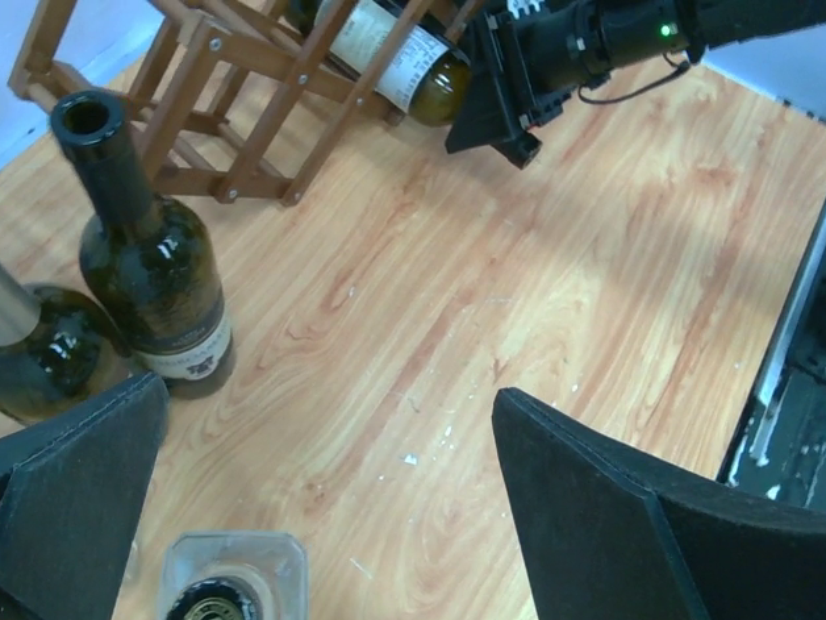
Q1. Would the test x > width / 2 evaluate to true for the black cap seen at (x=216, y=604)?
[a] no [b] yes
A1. a

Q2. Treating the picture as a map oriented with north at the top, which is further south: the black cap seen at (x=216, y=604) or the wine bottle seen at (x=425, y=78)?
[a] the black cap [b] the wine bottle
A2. a

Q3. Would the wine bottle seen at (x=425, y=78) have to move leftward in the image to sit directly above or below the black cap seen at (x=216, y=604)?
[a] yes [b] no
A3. a

